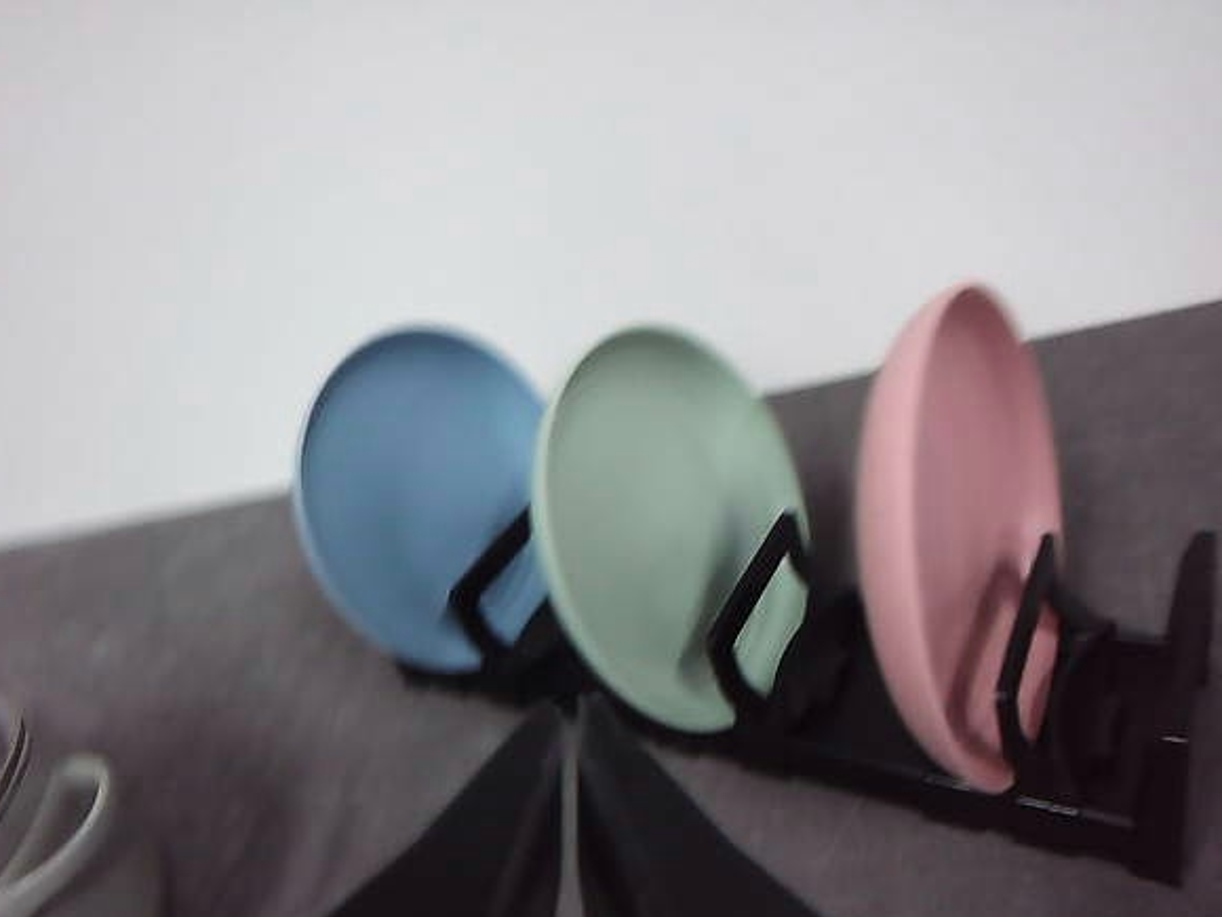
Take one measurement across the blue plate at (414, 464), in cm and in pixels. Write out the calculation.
Actual size ~ 18.0 cm
Edges: (364, 633), (454, 335)
Size in pixels = sqrt((454 - 364)**2 + (633 - 335)**2) = 311 px
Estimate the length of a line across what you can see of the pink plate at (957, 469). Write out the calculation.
Actual size ~ 17.7 cm
Edges: (958, 287), (958, 774)
Size in pixels = 774 - 287 = 487 px
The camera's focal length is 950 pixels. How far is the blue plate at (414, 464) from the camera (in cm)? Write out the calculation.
Depth = focal length * actual size / size in pixels = 950 * 18.0 / 311 = 55.0 cm
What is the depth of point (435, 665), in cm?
52.7
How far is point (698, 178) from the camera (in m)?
0.679
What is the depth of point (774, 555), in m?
0.476
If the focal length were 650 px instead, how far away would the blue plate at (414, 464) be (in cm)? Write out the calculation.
Depth = focal length * actual size / size in pixels = 650 * 18.0 / 311 = 37.6 cm
